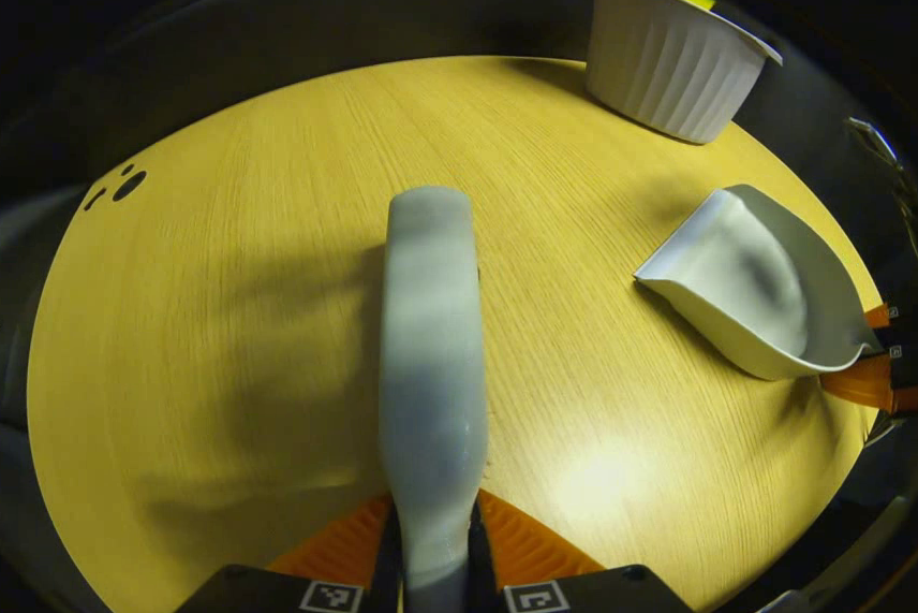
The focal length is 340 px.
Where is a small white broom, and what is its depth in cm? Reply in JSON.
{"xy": [430, 362], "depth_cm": 11.4}
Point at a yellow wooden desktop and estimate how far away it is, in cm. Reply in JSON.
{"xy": [226, 362], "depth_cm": 16.1}
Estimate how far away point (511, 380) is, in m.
0.149
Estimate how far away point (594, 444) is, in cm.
13.6
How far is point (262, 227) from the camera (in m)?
0.188
